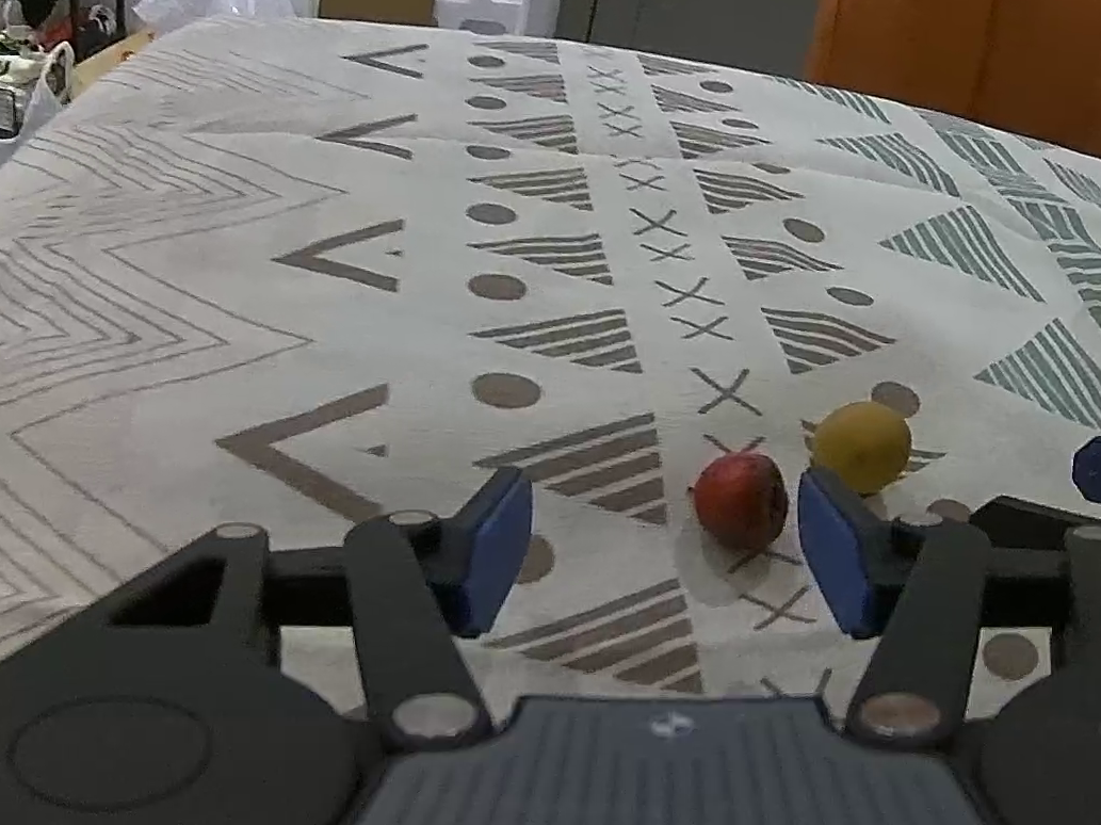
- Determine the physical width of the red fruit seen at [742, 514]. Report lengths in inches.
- Roughly 1.0in.
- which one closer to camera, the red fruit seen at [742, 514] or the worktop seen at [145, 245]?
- The red fruit, it seems.
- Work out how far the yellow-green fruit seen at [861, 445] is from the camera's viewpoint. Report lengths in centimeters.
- Estimated at 20.8cm.
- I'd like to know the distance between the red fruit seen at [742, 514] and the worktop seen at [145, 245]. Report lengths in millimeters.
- Around 209mm.
